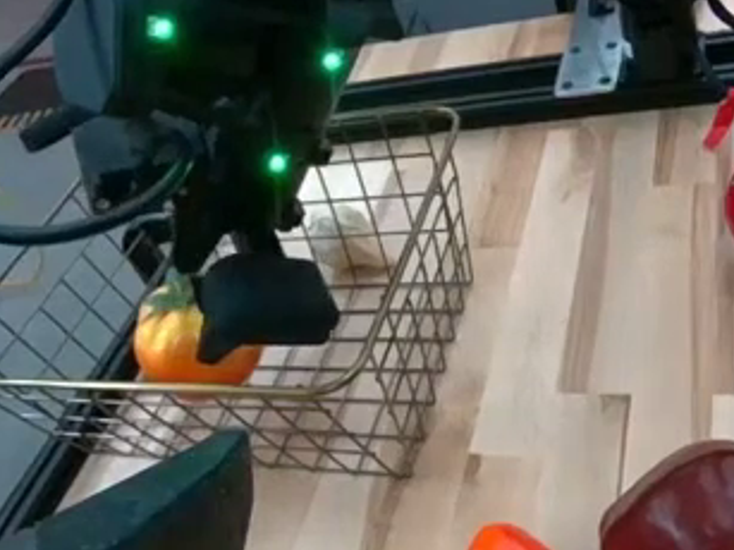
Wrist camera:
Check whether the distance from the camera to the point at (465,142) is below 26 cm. no
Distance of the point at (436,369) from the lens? 48.7 cm
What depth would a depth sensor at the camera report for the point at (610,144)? 58.8 cm
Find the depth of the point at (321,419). 49.0 cm
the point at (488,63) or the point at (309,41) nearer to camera the point at (309,41)
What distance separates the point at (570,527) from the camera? 37.6 cm
